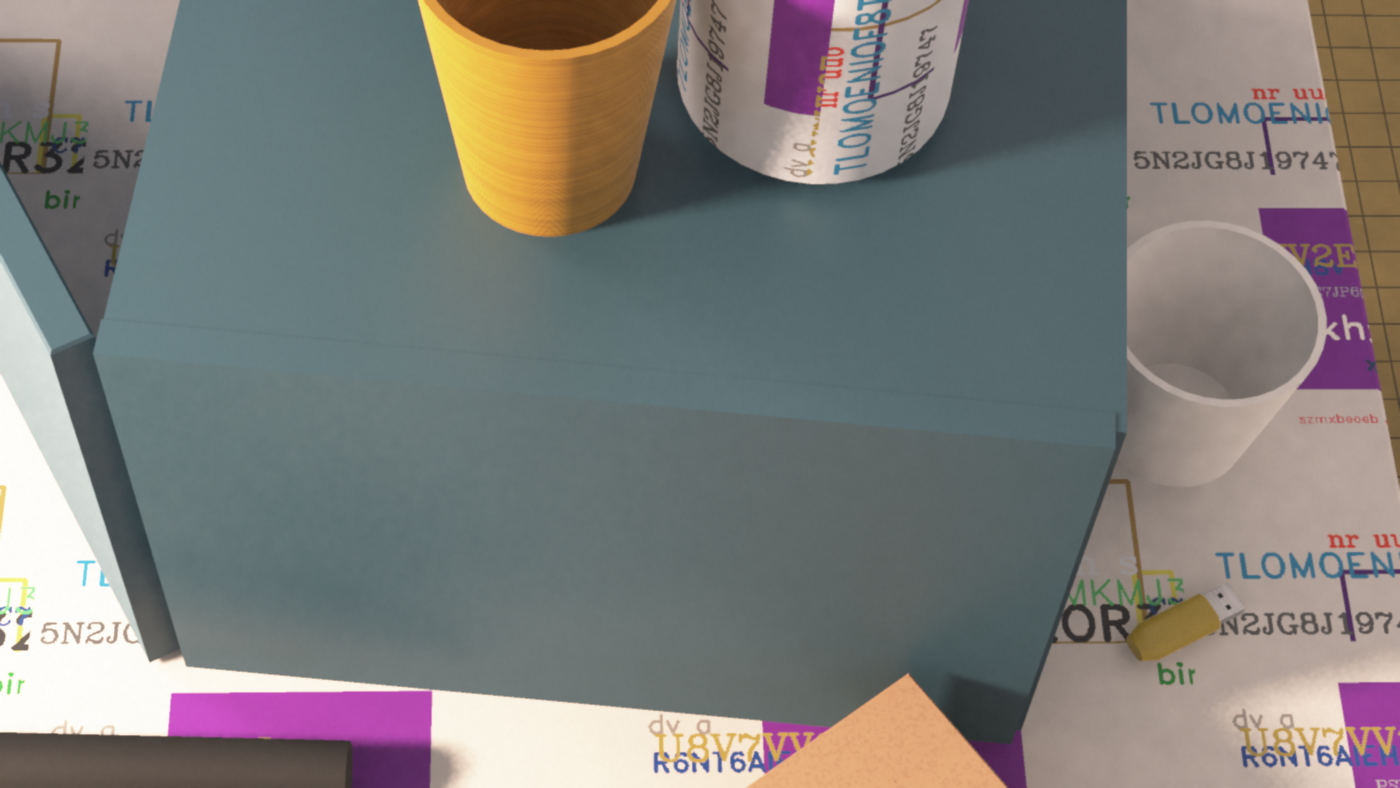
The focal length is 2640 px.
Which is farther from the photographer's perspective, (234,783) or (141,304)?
(234,783)

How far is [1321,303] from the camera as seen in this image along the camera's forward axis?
957 millimetres

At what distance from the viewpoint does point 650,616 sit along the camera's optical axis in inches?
34.86

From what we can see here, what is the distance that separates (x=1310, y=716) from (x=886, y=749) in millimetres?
179

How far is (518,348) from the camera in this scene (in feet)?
2.547

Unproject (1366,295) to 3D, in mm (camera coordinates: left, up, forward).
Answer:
(-456, 67, 1803)

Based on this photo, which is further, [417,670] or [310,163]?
[417,670]

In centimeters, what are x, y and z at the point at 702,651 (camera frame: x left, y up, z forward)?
(-0.1, -8.8, 90.5)

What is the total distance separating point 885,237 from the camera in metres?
0.802

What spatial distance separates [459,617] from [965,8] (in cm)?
27.6

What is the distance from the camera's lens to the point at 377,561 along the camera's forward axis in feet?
2.847

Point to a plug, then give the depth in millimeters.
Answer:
(1184, 623), 967 millimeters

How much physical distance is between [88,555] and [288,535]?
14.9cm

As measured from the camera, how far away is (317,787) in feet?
2.973

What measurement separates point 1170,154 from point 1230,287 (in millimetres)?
113

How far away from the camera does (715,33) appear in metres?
0.767

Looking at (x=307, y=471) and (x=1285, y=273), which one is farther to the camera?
(x=1285, y=273)

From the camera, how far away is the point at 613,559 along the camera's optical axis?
2.797ft
